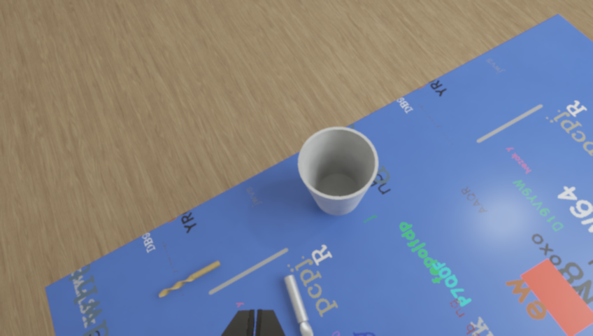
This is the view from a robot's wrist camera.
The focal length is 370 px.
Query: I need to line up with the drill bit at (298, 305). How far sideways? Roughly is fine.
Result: 3 cm to the right
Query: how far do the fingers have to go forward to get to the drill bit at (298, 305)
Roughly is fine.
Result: Approx. 22 cm
